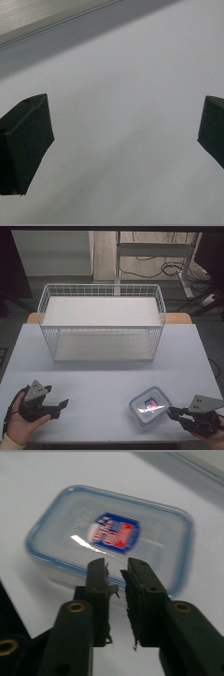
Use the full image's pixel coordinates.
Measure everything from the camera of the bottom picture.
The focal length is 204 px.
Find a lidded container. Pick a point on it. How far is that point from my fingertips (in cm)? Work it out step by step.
Where the fingertips would meet: pixel (115, 575), depth ≈ 11.2 cm
Lidded container: pixel (110, 538), depth ≈ 16.0 cm
Ahead = object depth − fingertip depth = 16.0 − 11.2 = 4.8 cm
Right of the fingertips ≈ 0.0 cm
Down from the fingertips ≈ -2.7 cm
Distance = √(ahead² + right² + down²) = √(4.8² + 0.0² + (-2.7)²) = 5.5 cm
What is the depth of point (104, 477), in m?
0.287
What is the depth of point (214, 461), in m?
0.286
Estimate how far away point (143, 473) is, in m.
0.291
